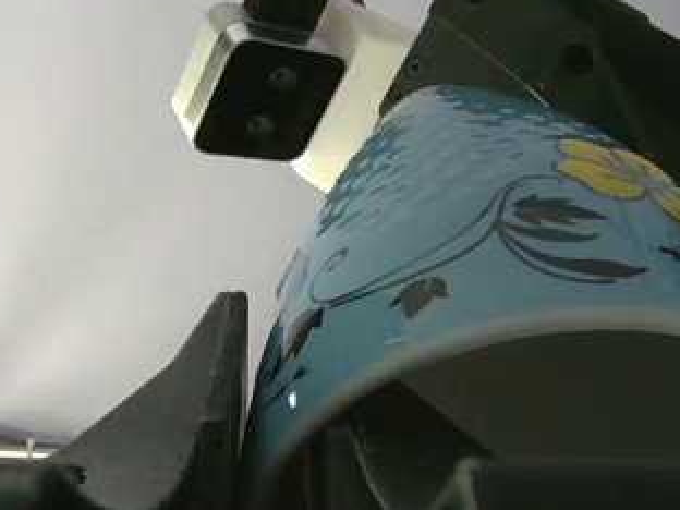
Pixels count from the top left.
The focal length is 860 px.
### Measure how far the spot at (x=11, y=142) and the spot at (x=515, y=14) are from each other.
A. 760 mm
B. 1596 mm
A

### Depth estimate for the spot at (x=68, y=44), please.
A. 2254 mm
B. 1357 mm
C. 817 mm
C

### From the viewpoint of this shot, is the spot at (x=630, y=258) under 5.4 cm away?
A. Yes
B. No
B

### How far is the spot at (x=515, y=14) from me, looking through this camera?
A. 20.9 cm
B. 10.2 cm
A

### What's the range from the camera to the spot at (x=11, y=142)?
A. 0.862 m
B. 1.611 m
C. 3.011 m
A

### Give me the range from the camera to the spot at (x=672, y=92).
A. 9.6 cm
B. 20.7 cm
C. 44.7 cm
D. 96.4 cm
B

